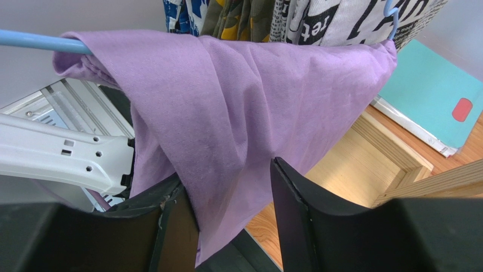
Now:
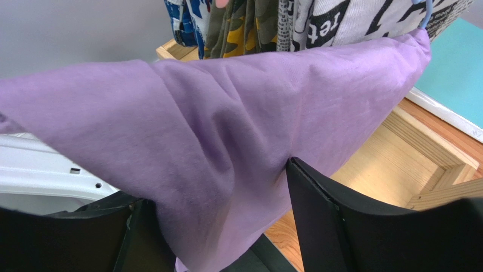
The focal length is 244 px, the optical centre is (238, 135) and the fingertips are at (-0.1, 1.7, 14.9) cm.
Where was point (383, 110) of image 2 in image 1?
[361, 104]
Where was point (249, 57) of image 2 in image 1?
[265, 44]
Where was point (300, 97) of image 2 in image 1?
[302, 82]
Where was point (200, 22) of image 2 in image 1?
[199, 21]
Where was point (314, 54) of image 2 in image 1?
[313, 49]
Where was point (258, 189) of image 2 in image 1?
[260, 168]
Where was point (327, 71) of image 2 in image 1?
[322, 64]
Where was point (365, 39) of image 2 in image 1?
[346, 44]
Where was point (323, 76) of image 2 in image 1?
[319, 68]
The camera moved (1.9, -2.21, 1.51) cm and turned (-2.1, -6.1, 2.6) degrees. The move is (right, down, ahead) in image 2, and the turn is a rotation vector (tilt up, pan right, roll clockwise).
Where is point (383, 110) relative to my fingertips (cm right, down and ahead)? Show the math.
In image 1: (361, 104)
Lens distortion: small
Corrected for the turn = (361, 104) rotated by (2.1, 6.1, -2.6) degrees = (395, 86)
Disparity in y = 86 - 110 = -24 px
Pixels from centre = 86 - 135 = -49 px
Depth = (focal length * move down - pixels from centre * move ahead) / disparity = (244 * (-2.21) - (-49) * 1.51) / (-24) = (-539.24 - (-73.99)) / (-24) = -465.25 / (-24) = 19.4 cm
Right of the camera: about 11.7 cm
Down from the camera: about -2.0 cm
Offset = (right, down, depth) - fingertips = (11.7, -2.0, 19.4) - (-0.1, 1.7, 14.9) = (11.8, -3.7, 4.5) cm
Between the fingers? no
